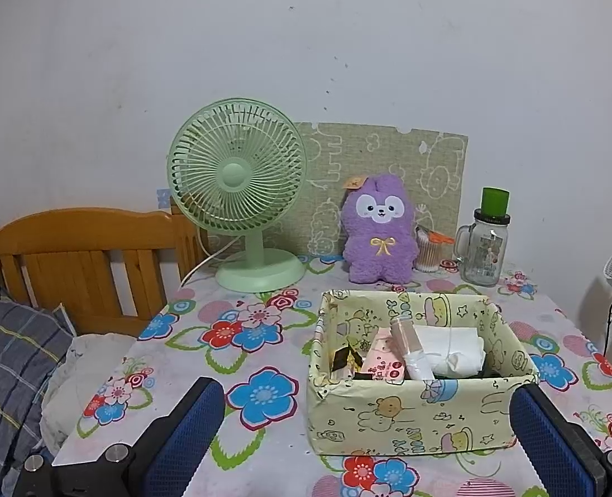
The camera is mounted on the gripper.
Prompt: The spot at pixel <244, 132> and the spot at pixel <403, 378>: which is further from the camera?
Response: The spot at pixel <244, 132>.

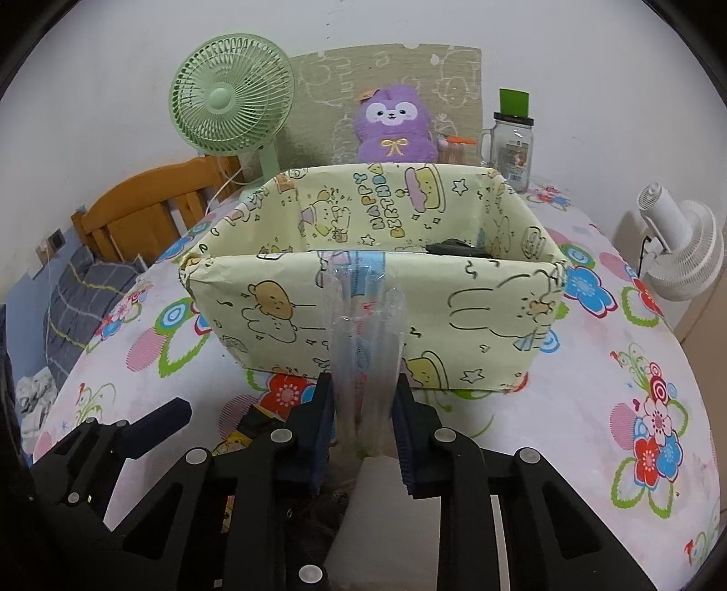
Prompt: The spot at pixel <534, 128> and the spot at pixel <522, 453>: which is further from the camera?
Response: The spot at pixel <534, 128>.

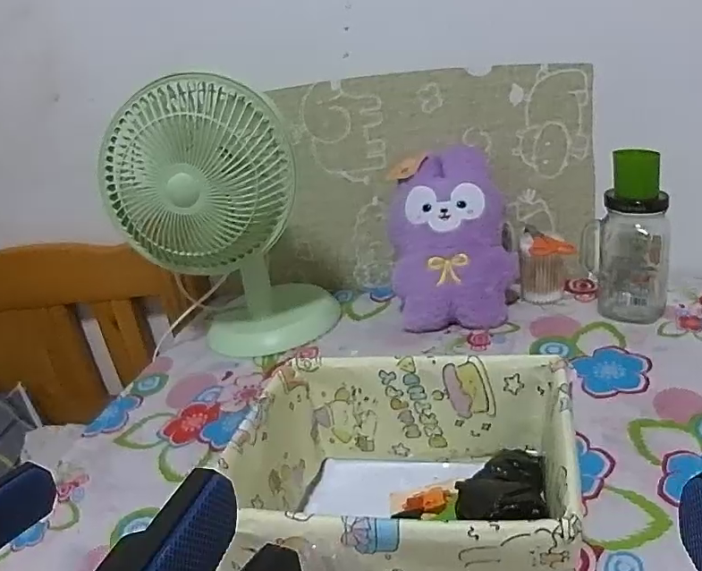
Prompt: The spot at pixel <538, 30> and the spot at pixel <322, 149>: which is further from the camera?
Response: The spot at pixel <322, 149>.

